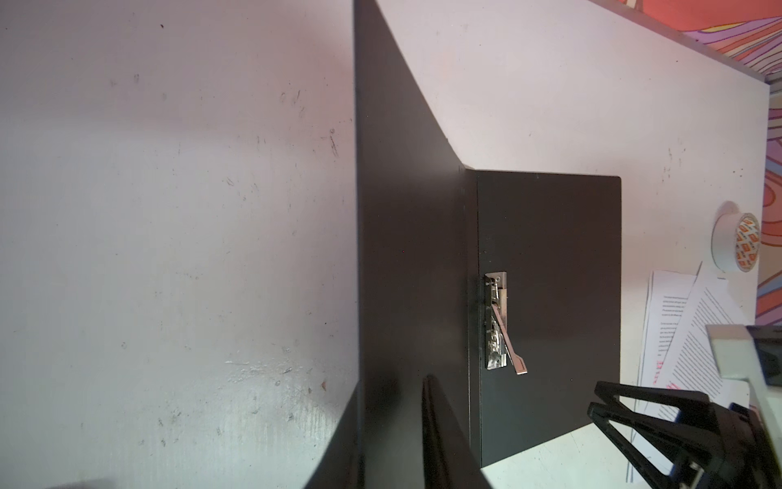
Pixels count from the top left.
**Do I correct left or right to get aligned with the metal spine clip at pixel (497, 326)?**
Right.

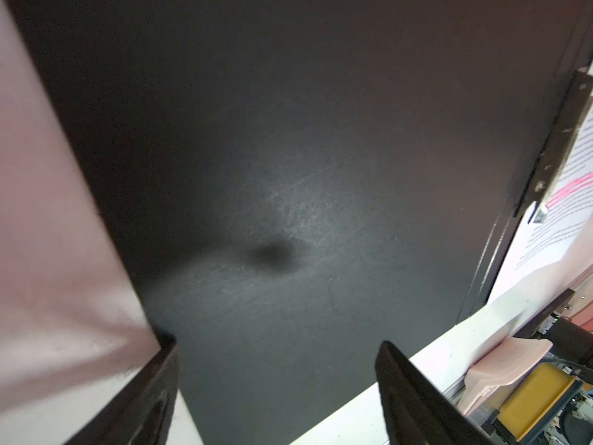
**Do I correct left or right to get aligned with the folder at pixel (301, 134)?**
Right.

